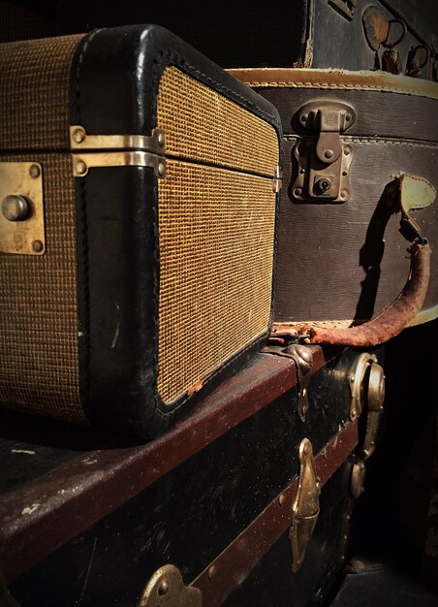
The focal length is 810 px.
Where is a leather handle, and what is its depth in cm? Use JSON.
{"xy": [410, 292], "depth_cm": 61.1}
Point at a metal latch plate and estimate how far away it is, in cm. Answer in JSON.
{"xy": [323, 152], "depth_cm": 58.9}
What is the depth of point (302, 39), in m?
0.584
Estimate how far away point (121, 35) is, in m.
0.387
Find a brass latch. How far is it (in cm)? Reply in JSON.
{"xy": [373, 405], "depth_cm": 69.4}
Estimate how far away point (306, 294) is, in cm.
61.5
